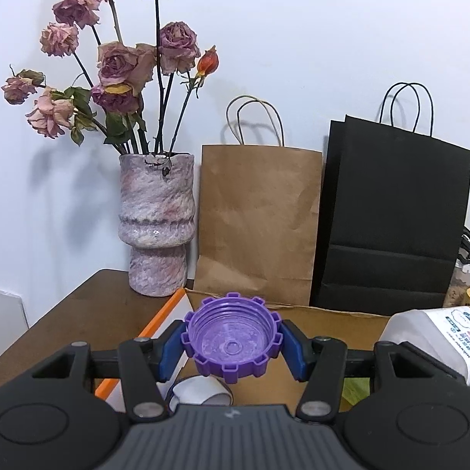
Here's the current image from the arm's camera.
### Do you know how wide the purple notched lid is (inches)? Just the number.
1.9

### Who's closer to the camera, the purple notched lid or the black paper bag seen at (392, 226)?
purple notched lid

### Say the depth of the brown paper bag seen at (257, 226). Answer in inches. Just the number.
18.4

